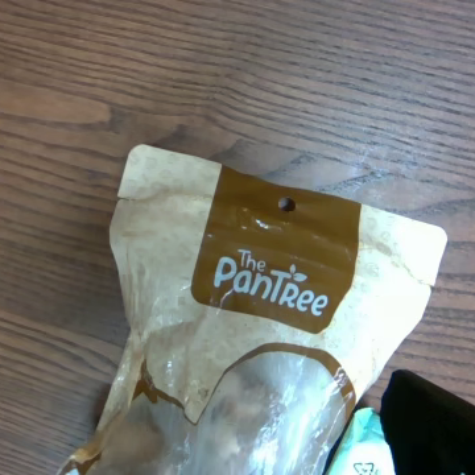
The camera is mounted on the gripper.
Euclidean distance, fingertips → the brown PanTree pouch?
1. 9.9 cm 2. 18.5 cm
1
